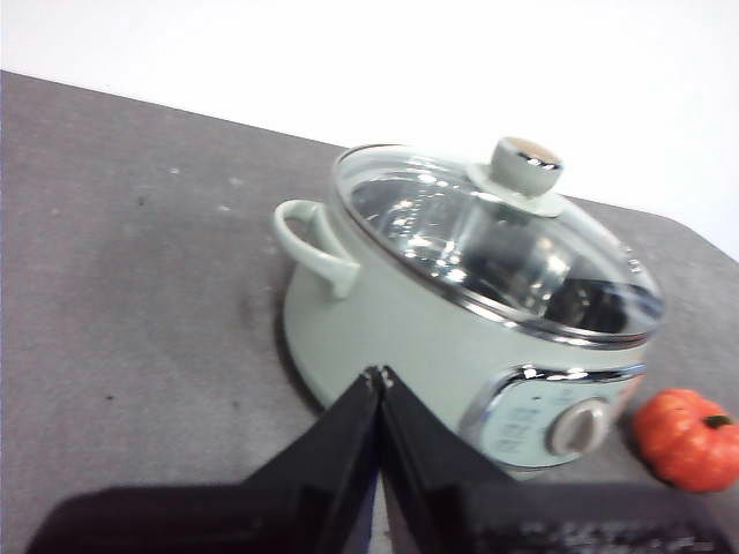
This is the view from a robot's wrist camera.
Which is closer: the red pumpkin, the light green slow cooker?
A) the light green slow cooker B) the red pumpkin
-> A
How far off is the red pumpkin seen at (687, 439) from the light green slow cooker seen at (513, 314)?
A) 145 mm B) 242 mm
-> B
